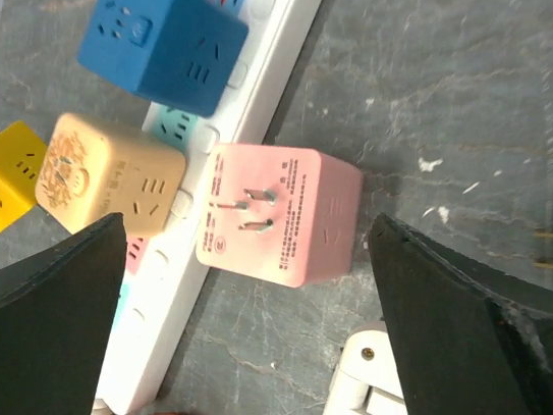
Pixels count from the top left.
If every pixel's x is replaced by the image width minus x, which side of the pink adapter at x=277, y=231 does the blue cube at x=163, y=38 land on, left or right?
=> right
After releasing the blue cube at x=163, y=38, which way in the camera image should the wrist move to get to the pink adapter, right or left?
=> right
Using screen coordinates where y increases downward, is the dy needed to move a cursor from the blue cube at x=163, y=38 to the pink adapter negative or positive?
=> positive
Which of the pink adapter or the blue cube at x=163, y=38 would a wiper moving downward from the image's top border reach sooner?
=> the blue cube
